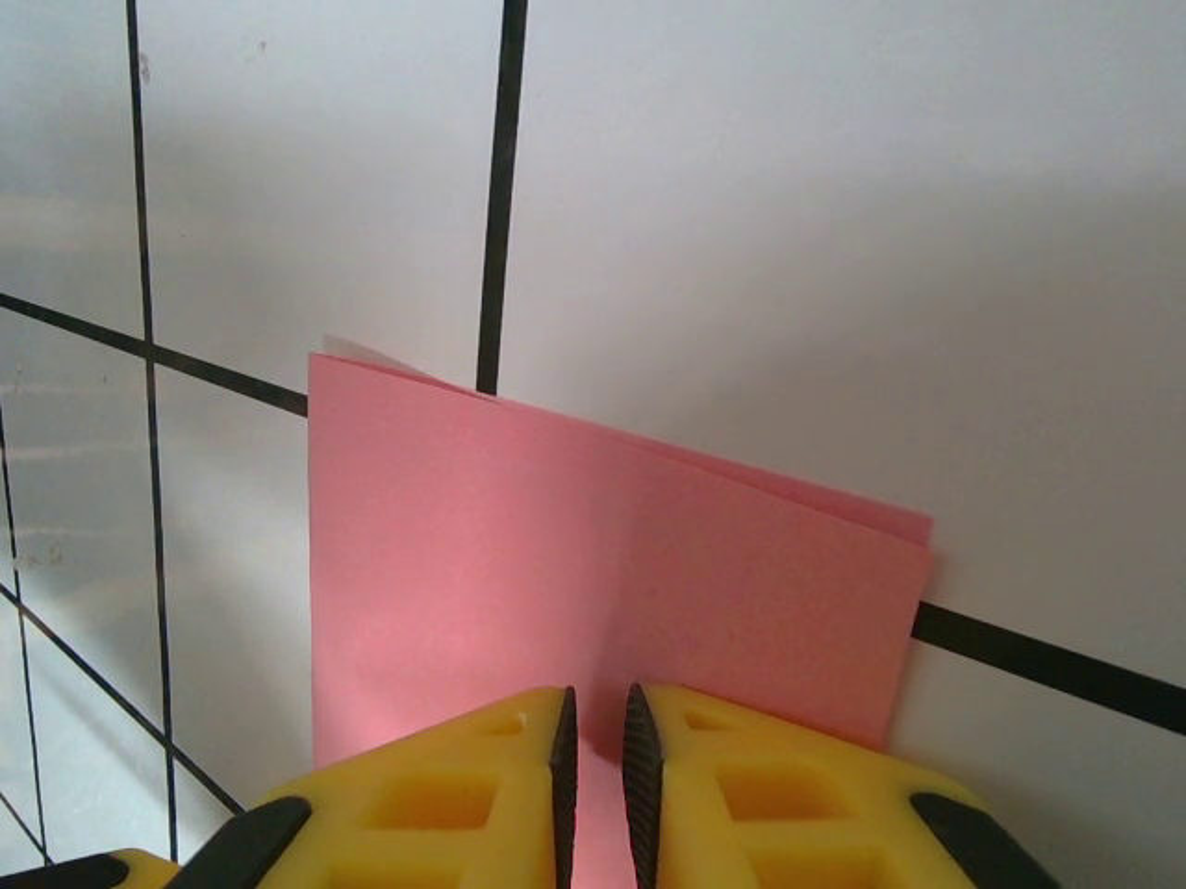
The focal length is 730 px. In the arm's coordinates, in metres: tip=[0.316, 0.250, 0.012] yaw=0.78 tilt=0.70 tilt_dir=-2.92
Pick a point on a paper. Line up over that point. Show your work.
Paper: at (508, 547)
Spot straight below the gripper: (616, 716)
Gap right in the image ≈ -0.018 m
Gap up in the image ≈ 0.020 m
Image right, in the arm's axes = (cos(yaw), sin(yaw)) = (cos(0.78), sin(0.78)) = (0.711, 0.703)
Image up, in the arm's axes = (-sin(yaw), cos(yaw)) = (-0.703, 0.711)
Move = gap right × image right + gap up × image up = -0.018 × (0.711, 0.703) + 0.020 × (-0.703, 0.711) = (-0.027, 0.002) m
Goal = tip + move = (0.316, 0.250) + (-0.027, 0.002) = (0.289, 0.252) m
Length of the move = √((-0.027)² + 0.002²) = 0.027 m
Already lined up (within 0.02 m)? 0.027 ≥ 0.02, so no
